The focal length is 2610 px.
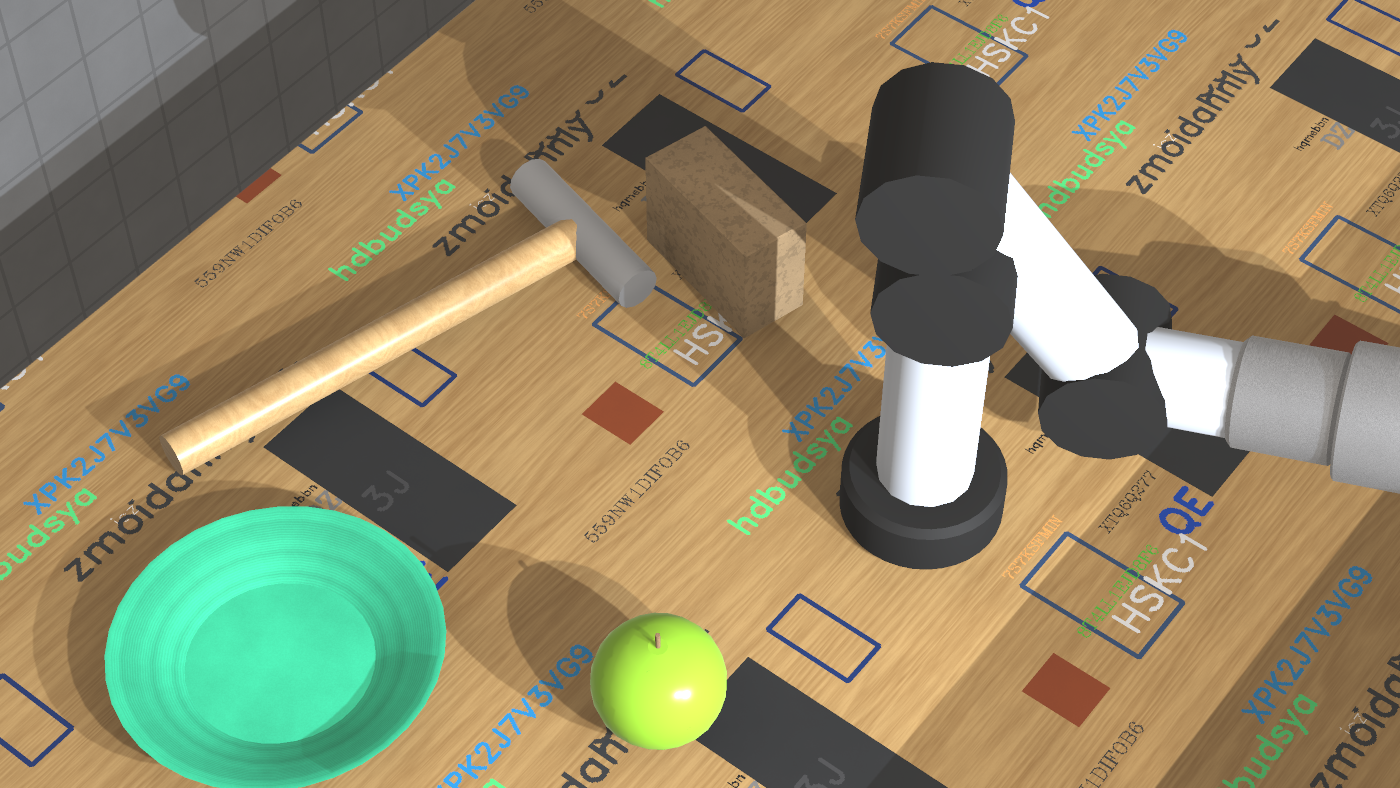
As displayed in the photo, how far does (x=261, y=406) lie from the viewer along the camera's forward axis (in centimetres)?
142.9

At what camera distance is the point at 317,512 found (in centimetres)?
138.7

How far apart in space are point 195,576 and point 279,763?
125 millimetres

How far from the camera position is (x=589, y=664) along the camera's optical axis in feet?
4.44

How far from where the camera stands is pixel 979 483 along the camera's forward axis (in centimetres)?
138.2

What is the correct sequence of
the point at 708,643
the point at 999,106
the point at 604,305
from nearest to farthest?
1. the point at 999,106
2. the point at 708,643
3. the point at 604,305

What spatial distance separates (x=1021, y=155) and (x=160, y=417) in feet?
1.75

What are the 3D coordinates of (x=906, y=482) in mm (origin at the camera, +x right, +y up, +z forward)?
(108, -46, 1361)

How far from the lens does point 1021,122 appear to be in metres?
1.60

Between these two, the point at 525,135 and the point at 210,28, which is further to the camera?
the point at 210,28

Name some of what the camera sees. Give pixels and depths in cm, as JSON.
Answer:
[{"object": "plate", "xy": [275, 648], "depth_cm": 135.3}, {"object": "hammer", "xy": [427, 316], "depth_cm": 147.0}]

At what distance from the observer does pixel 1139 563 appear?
54.82 inches

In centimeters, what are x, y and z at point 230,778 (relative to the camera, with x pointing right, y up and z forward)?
(-23.2, -19.0, 128.8)

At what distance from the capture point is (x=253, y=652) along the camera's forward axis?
1.35m

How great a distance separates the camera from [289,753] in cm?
130.9

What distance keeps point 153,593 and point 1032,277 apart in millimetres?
483

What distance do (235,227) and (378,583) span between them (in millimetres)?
284

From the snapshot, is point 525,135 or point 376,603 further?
point 525,135
